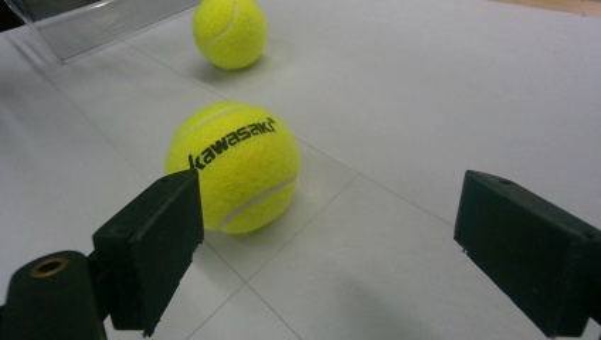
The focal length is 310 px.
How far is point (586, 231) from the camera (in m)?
0.063
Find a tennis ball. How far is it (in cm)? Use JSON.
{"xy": [233, 142], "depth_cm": 13.4}
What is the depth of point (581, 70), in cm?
24.4
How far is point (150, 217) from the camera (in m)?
0.066
